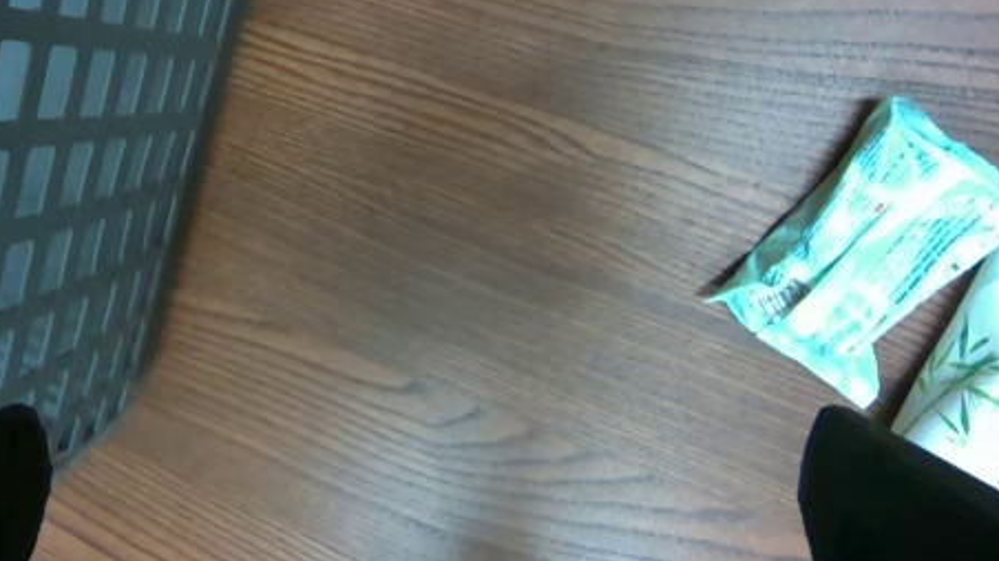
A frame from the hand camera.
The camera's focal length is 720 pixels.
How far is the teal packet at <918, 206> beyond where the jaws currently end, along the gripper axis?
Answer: About 201 mm
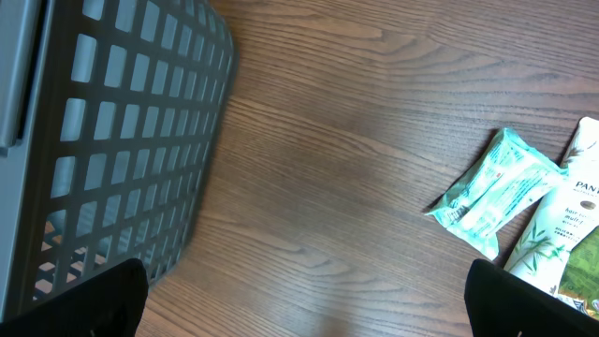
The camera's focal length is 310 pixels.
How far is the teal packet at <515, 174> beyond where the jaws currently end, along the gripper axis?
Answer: About 200 mm
